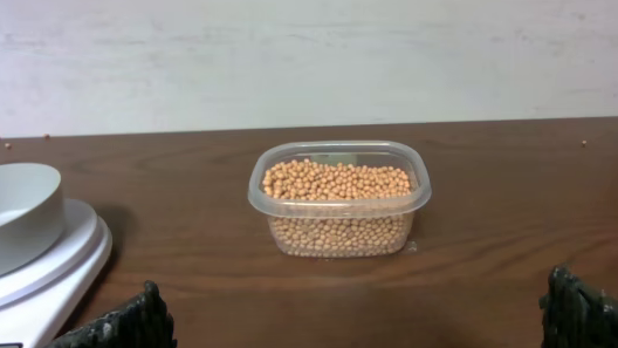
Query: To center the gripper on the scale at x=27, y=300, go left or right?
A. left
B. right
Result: A
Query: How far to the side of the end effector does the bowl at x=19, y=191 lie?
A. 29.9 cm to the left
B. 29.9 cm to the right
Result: A
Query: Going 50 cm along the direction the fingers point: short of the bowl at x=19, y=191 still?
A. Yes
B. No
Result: B
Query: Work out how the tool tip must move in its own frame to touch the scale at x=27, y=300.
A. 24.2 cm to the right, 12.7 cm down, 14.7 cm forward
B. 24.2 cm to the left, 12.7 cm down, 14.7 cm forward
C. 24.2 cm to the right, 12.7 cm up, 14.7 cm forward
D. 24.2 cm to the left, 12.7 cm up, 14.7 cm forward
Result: B
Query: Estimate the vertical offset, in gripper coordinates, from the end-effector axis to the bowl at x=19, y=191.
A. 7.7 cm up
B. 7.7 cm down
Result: B
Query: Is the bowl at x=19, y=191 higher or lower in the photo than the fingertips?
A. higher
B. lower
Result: A
